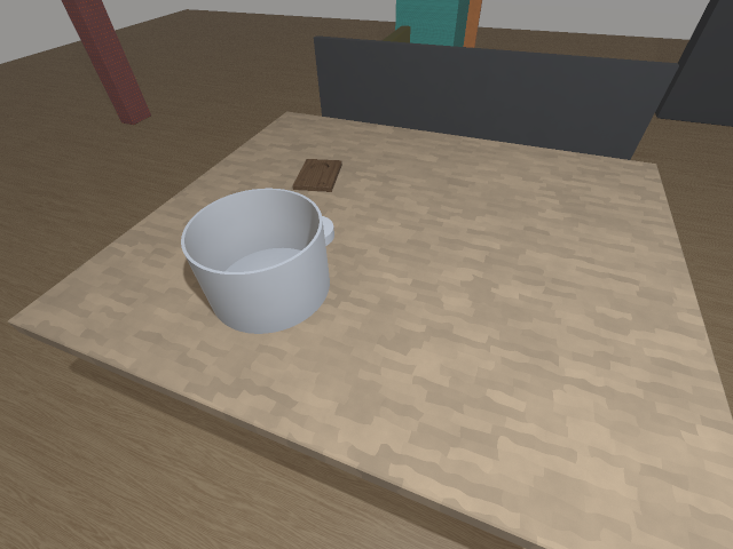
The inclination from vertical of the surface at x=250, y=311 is 1°.
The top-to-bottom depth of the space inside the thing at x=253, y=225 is 113 millimetres.
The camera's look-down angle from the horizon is 45°.
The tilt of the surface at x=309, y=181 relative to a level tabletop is 3°.
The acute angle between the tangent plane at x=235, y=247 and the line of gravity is 1°.
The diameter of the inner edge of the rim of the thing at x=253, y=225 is 173 millimetres.
